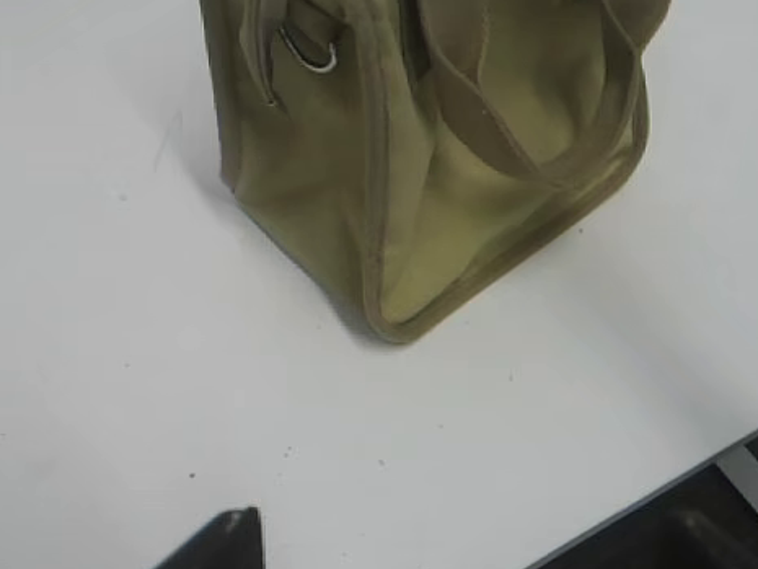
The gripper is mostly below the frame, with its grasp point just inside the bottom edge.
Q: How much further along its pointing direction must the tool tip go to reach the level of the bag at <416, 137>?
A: Roughly 0.250 m
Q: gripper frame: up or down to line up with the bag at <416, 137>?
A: Up
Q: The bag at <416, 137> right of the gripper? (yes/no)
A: No
